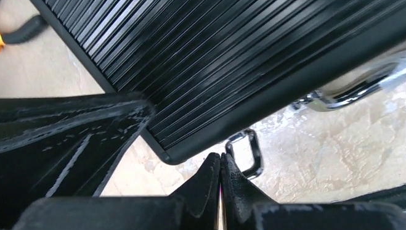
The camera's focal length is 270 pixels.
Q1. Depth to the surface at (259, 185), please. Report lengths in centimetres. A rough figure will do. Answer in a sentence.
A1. The distance from the camera to the surface at (259, 185) comes out to 24 centimetres.

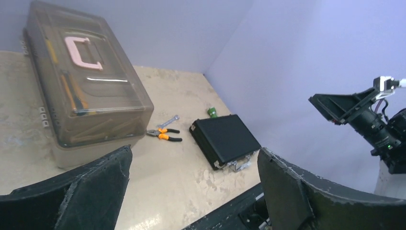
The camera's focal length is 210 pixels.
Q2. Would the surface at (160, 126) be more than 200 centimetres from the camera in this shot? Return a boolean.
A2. False

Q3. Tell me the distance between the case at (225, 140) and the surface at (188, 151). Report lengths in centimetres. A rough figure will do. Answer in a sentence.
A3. The segment joining the case at (225, 140) and the surface at (188, 151) has a length of 16 centimetres.

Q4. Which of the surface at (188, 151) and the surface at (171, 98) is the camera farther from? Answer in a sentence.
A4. Between the surface at (171, 98) and the surface at (188, 151), the one that lies farther from the camera is the surface at (171, 98).

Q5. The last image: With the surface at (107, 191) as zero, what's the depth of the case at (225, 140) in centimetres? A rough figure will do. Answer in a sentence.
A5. Along the optical axis, the case at (225, 140) is offset behind the surface at (107, 191) by 73 centimetres.

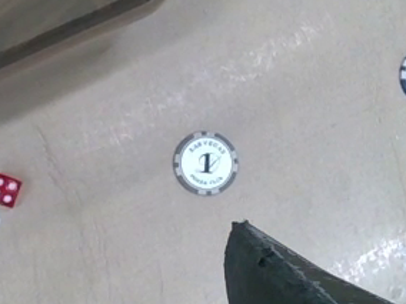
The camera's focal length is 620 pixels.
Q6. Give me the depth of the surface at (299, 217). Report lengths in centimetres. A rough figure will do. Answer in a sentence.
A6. The estimated depth of the surface at (299, 217) from the camera is 41 centimetres.

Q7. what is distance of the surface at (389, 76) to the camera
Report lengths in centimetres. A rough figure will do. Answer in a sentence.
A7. The surface at (389, 76) has a depth from the camera of 43 centimetres.

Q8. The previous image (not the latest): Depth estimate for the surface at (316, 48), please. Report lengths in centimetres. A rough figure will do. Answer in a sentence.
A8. Seen from the camera, the surface at (316, 48) lies at a depth of 85 centimetres.

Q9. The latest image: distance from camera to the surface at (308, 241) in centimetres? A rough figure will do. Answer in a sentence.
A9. The distance between the lens and the surface at (308, 241) is 41 centimetres.

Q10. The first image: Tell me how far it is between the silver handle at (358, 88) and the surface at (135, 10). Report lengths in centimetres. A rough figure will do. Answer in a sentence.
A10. As the crow flies, the silver handle at (358, 88) to the surface at (135, 10) is 14 centimetres.

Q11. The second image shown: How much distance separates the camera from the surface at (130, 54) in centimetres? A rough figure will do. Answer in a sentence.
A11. Along the camera's viewing axis, the surface at (130, 54) is 88 centimetres out.

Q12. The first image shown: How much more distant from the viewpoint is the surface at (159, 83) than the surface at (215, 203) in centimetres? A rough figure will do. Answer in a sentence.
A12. With the surface at (215, 203) set to zero depth, the surface at (159, 83) sits at 8 centimetres.

